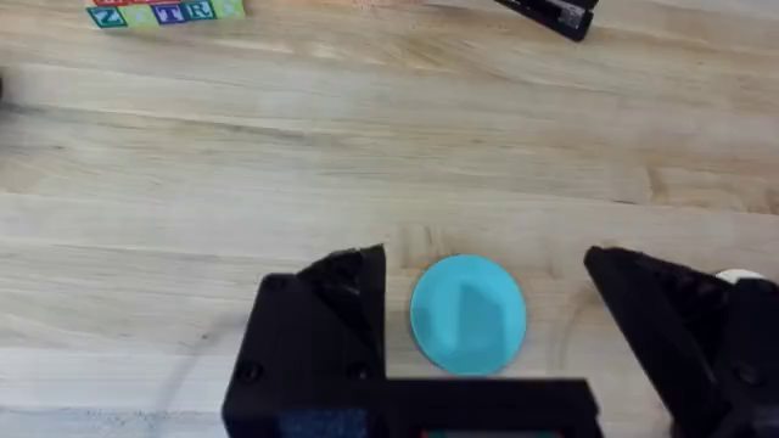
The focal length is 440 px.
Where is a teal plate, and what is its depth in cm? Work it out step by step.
Position in the image: (469, 315)
Edges: (410, 315), (525, 315)
Apparent span = 525 - 410 = 115 px
Real span: about 11.3 cm
Depth = focal length * real span / apparent span = 440 * 11.3 / 115 = 43.2 cm
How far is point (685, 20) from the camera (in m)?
0.572
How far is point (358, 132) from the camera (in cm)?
47.3
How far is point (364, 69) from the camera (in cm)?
49.4
